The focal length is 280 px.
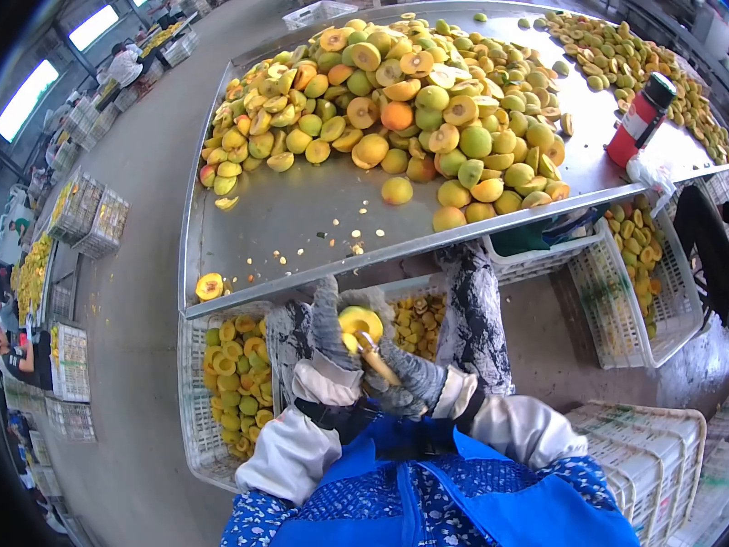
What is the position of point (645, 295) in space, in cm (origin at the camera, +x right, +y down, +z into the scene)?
(93.6, 7.9, 57.8)

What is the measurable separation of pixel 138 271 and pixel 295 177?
1.19 meters

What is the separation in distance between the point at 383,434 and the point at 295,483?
0.514ft

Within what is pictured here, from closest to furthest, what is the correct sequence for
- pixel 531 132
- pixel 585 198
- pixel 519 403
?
1. pixel 519 403
2. pixel 585 198
3. pixel 531 132

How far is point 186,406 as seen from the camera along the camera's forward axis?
24.46 inches

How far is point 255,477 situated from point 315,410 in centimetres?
11.6

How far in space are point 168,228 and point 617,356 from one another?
192.9 cm

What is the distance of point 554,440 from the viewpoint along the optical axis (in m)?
0.23

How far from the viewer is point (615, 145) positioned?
415 millimetres

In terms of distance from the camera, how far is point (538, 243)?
54.6 centimetres

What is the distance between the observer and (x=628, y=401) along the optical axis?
59.5 centimetres

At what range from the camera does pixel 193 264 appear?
0.54 meters

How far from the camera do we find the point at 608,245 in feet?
1.73

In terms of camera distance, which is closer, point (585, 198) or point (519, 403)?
point (519, 403)

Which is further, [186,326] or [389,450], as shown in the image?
[186,326]

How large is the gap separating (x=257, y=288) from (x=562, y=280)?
896 millimetres

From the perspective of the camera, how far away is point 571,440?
21.8 centimetres

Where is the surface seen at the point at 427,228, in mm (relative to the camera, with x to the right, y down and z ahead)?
(111, -79, 485)

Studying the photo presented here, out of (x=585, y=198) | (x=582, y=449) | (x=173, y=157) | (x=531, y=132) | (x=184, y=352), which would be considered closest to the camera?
(x=582, y=449)

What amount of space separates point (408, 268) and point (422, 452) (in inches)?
24.70

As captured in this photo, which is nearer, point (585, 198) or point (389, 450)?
point (389, 450)

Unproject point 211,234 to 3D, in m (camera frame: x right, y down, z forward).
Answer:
(-0.364, -0.090, 0.590)

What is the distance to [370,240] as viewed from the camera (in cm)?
49.9
